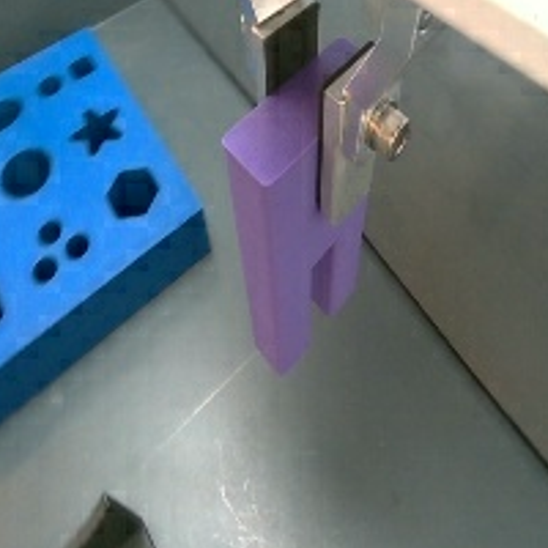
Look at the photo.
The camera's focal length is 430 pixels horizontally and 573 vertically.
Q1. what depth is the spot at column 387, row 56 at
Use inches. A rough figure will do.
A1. ~4 in

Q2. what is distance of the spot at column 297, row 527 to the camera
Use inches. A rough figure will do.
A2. ~12 in

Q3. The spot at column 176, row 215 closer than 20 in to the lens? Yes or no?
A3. yes

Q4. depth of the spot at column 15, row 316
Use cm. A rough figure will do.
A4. ~32 cm

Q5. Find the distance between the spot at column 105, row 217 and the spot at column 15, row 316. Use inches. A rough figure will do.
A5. ~3 in

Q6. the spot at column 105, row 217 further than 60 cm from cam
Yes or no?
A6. no

